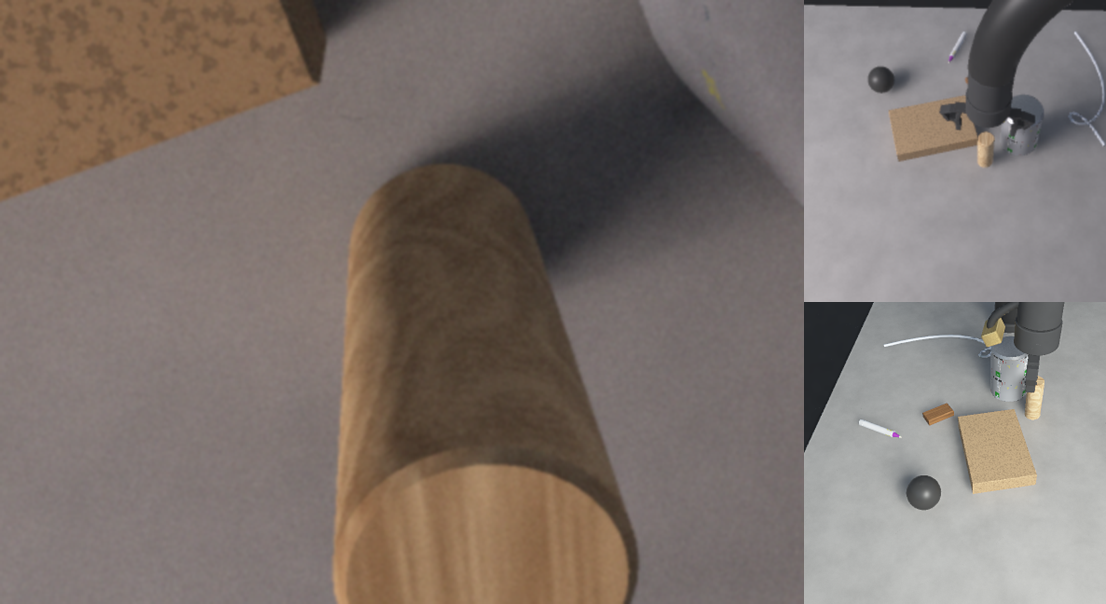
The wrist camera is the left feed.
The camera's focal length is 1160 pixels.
**How distant is the cylinder at (x=469, y=449) from the spot at pixel (x=527, y=274)?**
48 mm

**what's the real distance the spot at pixel (x=730, y=65) to the spot at pixel (x=707, y=552)**
Roughly 120 mm.

**What depth would a depth sensor at the camera report for the cylinder at (x=469, y=449)?**
Depth: 107 mm.

**The spot at pixel (x=707, y=552) is how far from the camera?**
About 217 mm.

**Say which is nearer to the lens: the spot at pixel (x=233, y=126) or the spot at pixel (x=527, y=274).**
It's the spot at pixel (x=527, y=274).

**Next, the distance between the spot at pixel (x=310, y=126) and the spot at pixel (x=521, y=92).**
Best guess: 33 mm.

**Would you say the spot at pixel (x=543, y=252) sits under 400 mm away from the camera?**
yes

**Work out how far the spot at pixel (x=543, y=252) is from the spot at pixel (x=233, y=126).**
My estimate is 54 mm.

